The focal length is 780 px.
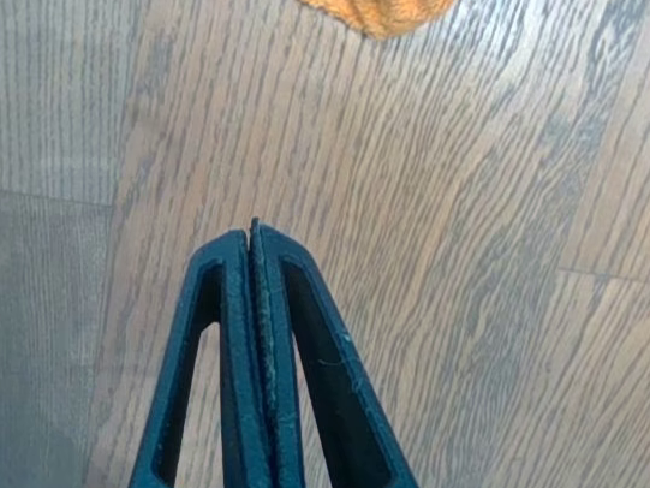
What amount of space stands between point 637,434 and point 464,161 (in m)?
0.21

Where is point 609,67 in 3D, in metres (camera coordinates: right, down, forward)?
(0.141, -0.089, 0.429)

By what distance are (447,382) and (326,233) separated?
122 mm

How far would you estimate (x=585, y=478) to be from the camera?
51.2 centimetres

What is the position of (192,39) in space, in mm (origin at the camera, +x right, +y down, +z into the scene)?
(-70, -106, 397)

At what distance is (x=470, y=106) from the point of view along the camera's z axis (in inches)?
16.87

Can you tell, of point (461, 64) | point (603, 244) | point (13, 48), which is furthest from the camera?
point (603, 244)

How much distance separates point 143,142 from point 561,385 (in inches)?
11.28

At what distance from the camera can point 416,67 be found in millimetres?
419

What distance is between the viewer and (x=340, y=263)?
0.45m

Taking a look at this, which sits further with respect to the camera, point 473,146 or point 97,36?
point 473,146

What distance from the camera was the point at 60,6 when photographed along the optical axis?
0.38 metres

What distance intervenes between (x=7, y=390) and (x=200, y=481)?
0.442 feet

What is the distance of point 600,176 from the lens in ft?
1.47

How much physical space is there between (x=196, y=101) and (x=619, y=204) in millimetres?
237

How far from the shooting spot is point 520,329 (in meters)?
0.48

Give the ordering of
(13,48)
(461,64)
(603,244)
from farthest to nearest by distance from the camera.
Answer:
(603,244) > (461,64) > (13,48)

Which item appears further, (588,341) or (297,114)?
(588,341)

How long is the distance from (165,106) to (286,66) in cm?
6.7

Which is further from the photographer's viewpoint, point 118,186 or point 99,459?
point 99,459

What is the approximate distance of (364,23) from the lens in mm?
397

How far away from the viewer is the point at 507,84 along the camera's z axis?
42.7 cm

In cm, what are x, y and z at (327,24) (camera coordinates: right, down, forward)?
(-0.1, -11.2, 40.5)
